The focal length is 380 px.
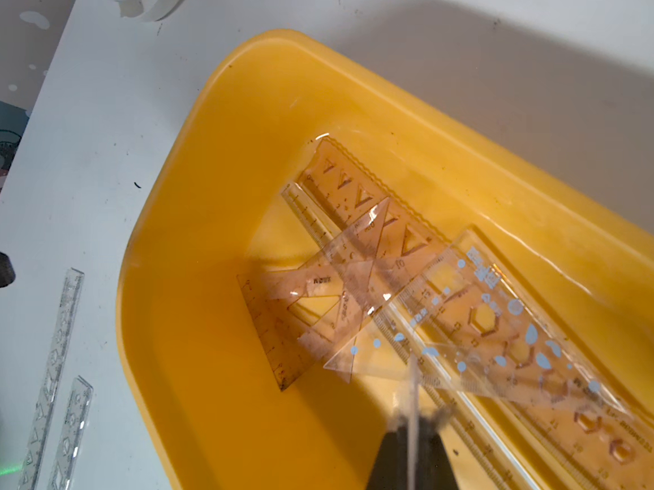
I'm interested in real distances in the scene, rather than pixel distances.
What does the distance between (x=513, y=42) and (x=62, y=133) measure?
19.44 inches

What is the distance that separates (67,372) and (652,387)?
1.444 ft

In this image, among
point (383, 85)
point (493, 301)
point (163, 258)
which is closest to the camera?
point (383, 85)

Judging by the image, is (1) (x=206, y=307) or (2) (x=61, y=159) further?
(2) (x=61, y=159)

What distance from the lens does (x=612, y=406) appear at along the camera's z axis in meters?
0.118

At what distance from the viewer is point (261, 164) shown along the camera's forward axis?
0.724 ft

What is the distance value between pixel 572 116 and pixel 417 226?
80 mm

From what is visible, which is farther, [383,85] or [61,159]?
[61,159]

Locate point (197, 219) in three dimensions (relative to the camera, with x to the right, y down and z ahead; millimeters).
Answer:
(-65, -13, 220)

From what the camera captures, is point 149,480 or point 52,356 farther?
point 52,356

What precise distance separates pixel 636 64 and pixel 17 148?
2.421 feet

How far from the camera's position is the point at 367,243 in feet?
0.629

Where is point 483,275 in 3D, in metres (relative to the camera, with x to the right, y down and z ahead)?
(0.067, 0.012, 0.152)

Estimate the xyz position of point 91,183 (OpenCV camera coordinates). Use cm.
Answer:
(-21.8, -5.6, 42.1)

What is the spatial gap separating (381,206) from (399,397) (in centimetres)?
8.5

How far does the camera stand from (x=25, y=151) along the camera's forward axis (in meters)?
0.554

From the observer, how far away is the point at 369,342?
186mm

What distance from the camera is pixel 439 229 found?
17.0cm

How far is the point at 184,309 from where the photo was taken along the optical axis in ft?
0.743

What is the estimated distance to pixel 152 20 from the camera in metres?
0.381

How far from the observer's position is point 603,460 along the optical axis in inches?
4.67

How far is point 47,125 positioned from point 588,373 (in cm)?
59.6

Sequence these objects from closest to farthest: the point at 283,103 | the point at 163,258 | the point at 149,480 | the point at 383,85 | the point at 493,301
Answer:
the point at 383,85
the point at 493,301
the point at 283,103
the point at 163,258
the point at 149,480
